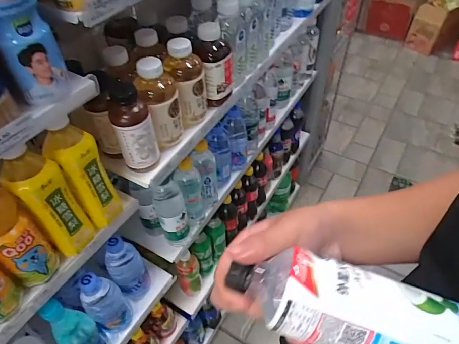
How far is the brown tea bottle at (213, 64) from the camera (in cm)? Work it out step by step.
Edges: (204, 22), (224, 101)
Physical size ≈ 16.1 cm
Apparent size = sqrt((224 - 204)^2 + (101 - 22)^2) = 81 px
Focal length ≈ 340 px
Depth = focal length * physical size / apparent size = 340 * 16.1 / 81 = 67.6 cm
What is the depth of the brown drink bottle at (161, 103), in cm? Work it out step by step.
Edges: (143, 57), (177, 143)
Physical size ≈ 16.0 cm
Apparent size = sqrt((177 - 143)^2 + (143 - 57)^2) = 92 px
Depth = focal length * physical size / apparent size = 340 * 16.0 / 92 = 59.1 cm
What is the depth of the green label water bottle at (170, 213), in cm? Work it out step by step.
Edges: (162, 183), (182, 239)
Physical size ≈ 13.1 cm
Apparent size = sqrt((182 - 162)^2 + (239 - 183)^2) = 59 px
Depth = focal length * physical size / apparent size = 340 * 13.1 / 59 = 75.5 cm
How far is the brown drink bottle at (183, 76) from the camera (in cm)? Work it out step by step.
Edges: (172, 38), (201, 121)
Physical size ≈ 16.1 cm
Apparent size = sqrt((201 - 172)^2 + (121 - 38)^2) = 88 px
Depth = focal length * physical size / apparent size = 340 * 16.1 / 88 = 62.2 cm
